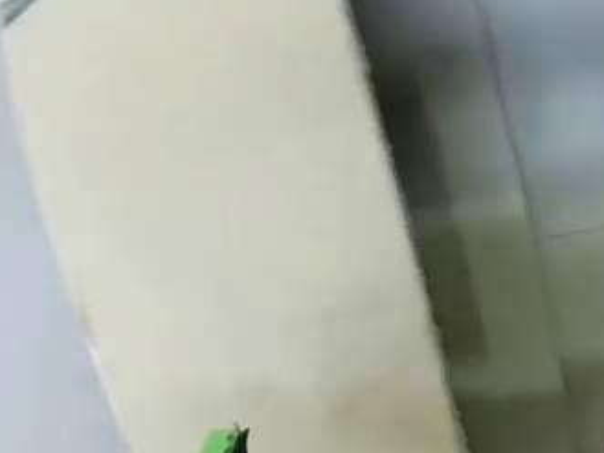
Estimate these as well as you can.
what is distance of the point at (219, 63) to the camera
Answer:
0.14 meters
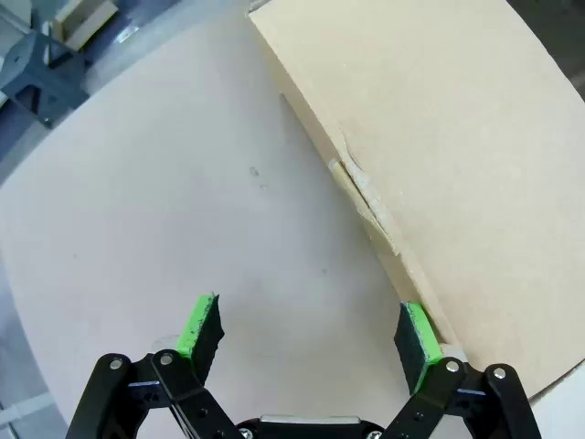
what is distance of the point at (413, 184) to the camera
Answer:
0.14 meters
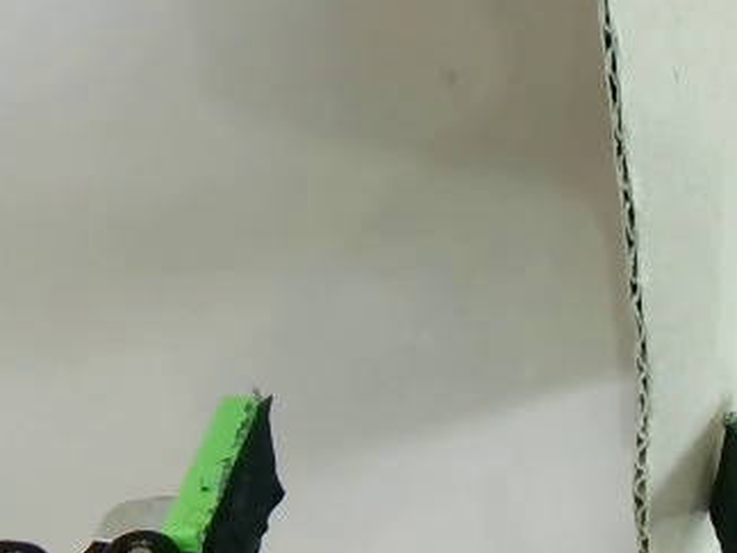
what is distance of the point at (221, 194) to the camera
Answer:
0.27 meters
